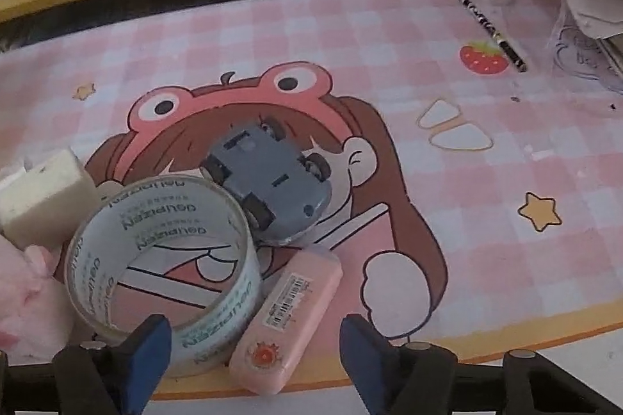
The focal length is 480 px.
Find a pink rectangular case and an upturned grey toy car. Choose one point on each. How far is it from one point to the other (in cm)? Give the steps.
Pink rectangular case: at (290, 319), depth ~ 19.4 cm
Upturned grey toy car: at (267, 182), depth ~ 21.2 cm
Offset in the image plane ~ 5.8 cm
Depth offset = 21.2 - 19.4 = 1.8 cm
Straight-line distance = sqrt(offset in the image plane**2 + depth offset**2) = sqrt(5.8**2 + 1.8**2) = 6.1 cm
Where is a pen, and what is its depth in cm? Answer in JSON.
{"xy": [492, 31], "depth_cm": 32.5}
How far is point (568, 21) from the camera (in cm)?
32.5
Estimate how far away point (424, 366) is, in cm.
8.6
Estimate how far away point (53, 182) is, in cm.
23.6
